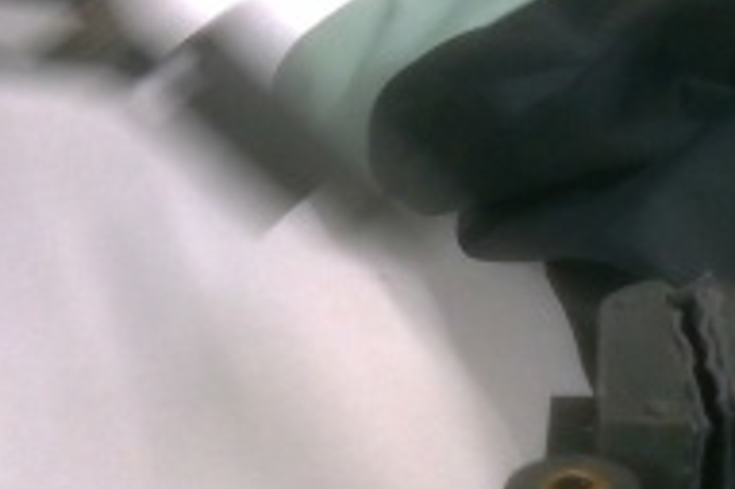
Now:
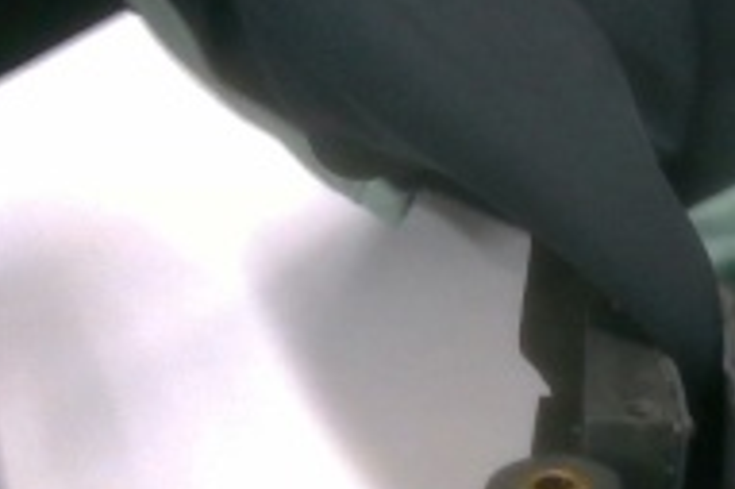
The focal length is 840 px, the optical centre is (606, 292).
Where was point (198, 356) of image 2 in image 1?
[113, 204]
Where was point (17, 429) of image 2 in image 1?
out of view
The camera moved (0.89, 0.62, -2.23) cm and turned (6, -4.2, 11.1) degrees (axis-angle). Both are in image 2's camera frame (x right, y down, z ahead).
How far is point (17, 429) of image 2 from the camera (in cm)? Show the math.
In image 1: out of view, so can't triangulate
Depth by eye ≈ 28.5 cm
